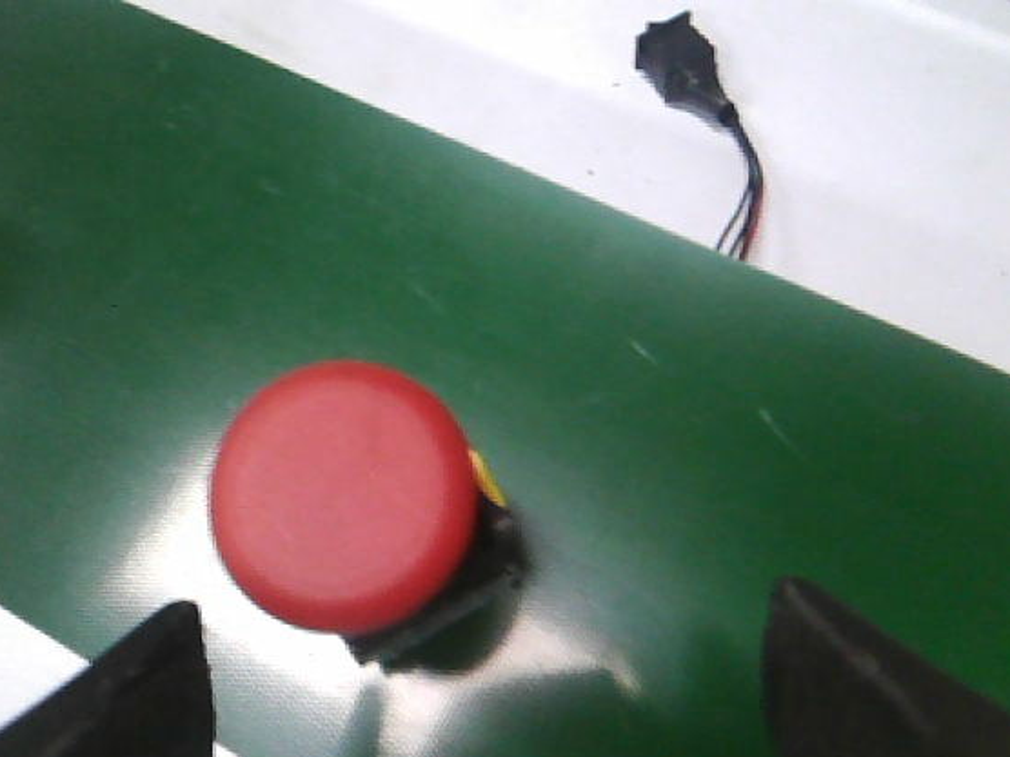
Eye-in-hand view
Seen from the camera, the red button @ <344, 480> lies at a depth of 0.114 metres.
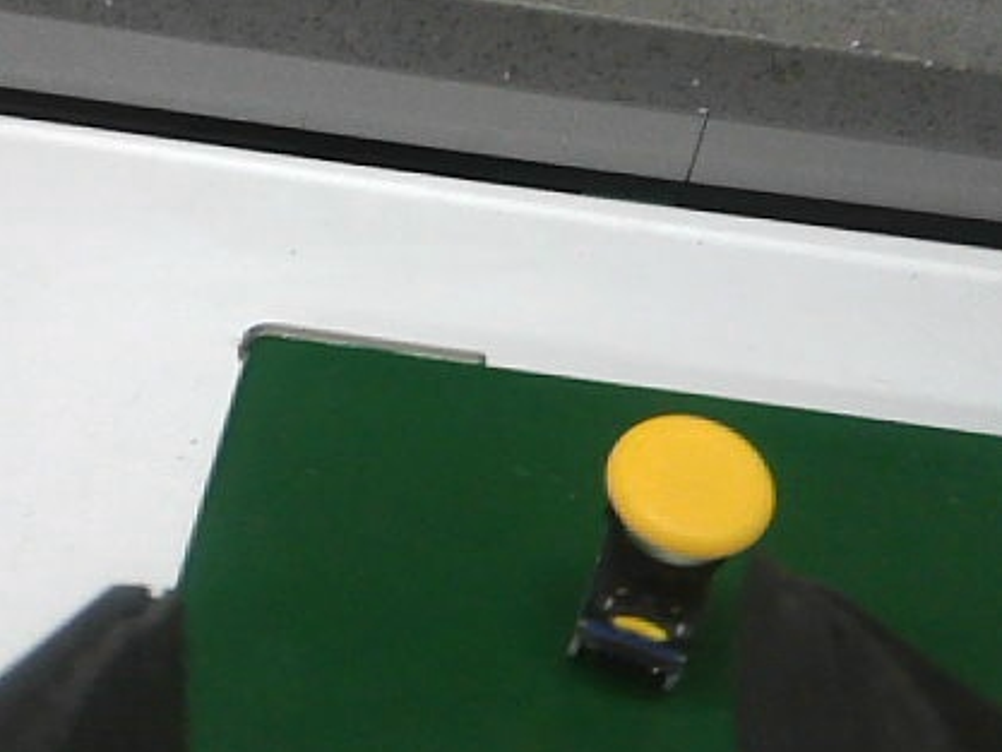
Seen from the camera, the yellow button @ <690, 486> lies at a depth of 0.263 metres.
